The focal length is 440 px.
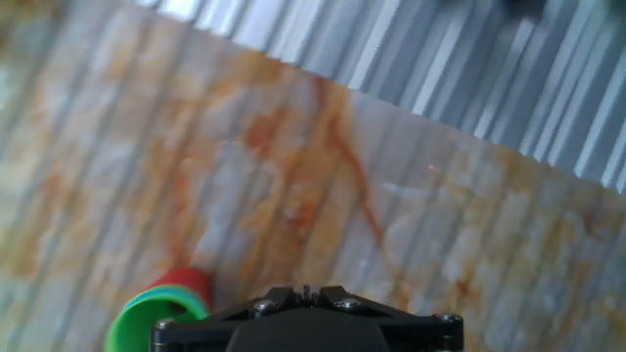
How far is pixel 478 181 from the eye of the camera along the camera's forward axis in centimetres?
51.0

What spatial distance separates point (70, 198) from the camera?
1.454 feet

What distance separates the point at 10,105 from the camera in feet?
1.413

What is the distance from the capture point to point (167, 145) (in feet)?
1.494

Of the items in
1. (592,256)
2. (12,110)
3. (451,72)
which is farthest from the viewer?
(592,256)

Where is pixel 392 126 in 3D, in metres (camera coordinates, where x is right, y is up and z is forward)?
(0.086, 0.051, 0.492)

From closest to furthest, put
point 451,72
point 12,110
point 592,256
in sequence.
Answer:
point 12,110 → point 451,72 → point 592,256

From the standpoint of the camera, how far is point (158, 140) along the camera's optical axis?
45.4 centimetres

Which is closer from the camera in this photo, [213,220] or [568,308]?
[213,220]

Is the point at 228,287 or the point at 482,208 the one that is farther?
the point at 482,208

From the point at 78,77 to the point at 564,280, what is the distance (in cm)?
58.5

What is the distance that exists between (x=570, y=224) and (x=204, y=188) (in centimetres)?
42.9

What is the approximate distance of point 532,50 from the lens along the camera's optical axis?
1.696ft

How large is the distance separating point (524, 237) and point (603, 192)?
0.115 metres

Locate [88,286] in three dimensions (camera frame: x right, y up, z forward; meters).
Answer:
(-0.230, -0.116, 0.449)

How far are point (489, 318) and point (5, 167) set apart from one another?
542 millimetres

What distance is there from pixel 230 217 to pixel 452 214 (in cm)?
25.0

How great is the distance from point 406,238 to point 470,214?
0.081 metres

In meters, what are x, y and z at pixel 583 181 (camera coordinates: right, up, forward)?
(0.320, -0.011, 0.531)

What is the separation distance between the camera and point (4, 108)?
0.430 meters

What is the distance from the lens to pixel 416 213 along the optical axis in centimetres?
50.0

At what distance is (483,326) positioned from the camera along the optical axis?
51.8 cm
